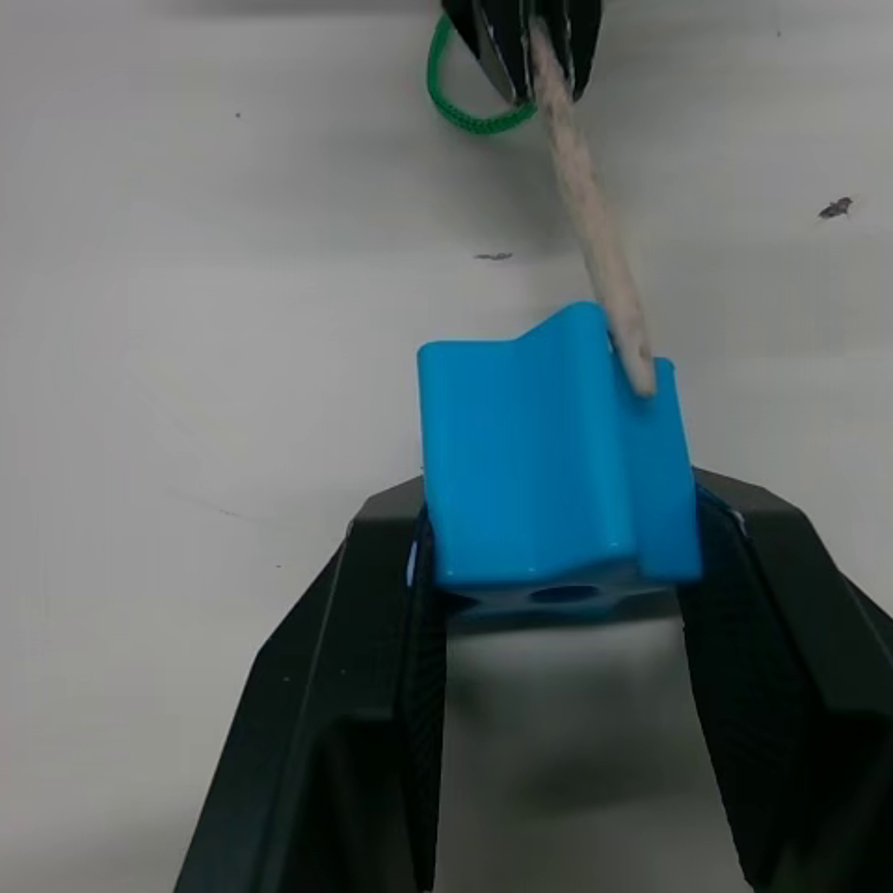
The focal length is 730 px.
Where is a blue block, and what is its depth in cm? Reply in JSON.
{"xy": [559, 482], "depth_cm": 7.6}
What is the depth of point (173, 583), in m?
0.095
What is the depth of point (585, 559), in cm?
7.1
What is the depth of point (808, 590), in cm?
6.6
